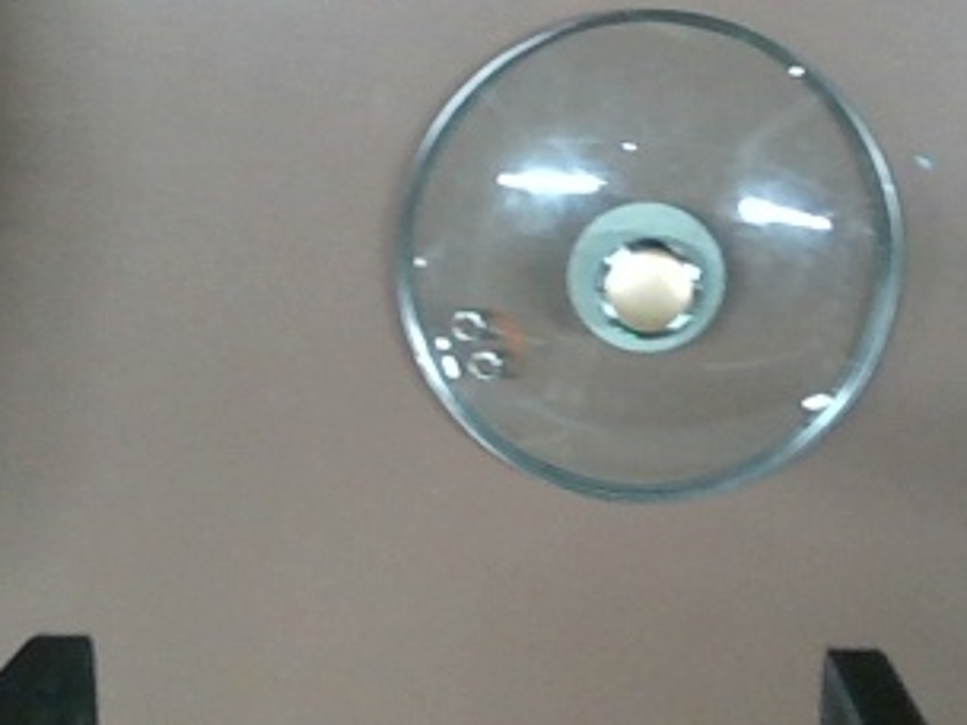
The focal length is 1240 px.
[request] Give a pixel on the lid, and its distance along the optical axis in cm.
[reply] (497,205), 59.9cm
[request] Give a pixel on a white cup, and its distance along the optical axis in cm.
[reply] no white cup in this image
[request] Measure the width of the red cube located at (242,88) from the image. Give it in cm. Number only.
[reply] not found
